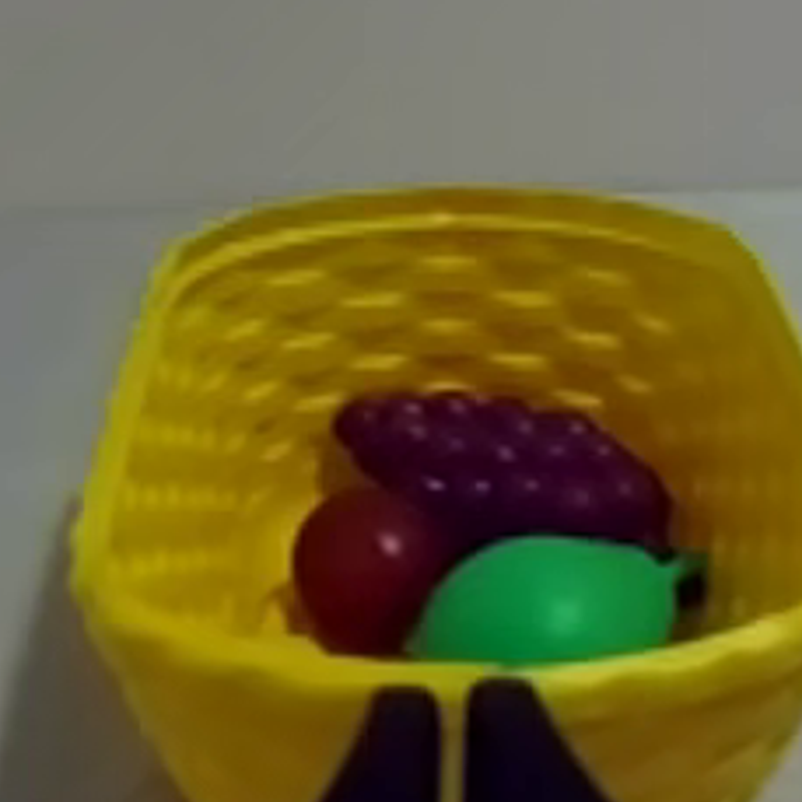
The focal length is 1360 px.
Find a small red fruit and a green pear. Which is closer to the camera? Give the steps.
Small red fruit: pixel (365, 562), depth ≈ 38.5 cm
Green pear: pixel (551, 600), depth ≈ 34.9 cm
Depths: 34.9 < 38.5
Closer to the camera: green pear
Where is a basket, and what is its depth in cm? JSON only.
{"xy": [260, 744], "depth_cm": 26.7}
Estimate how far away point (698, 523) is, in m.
0.404
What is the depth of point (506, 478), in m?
0.408
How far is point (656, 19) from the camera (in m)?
0.649
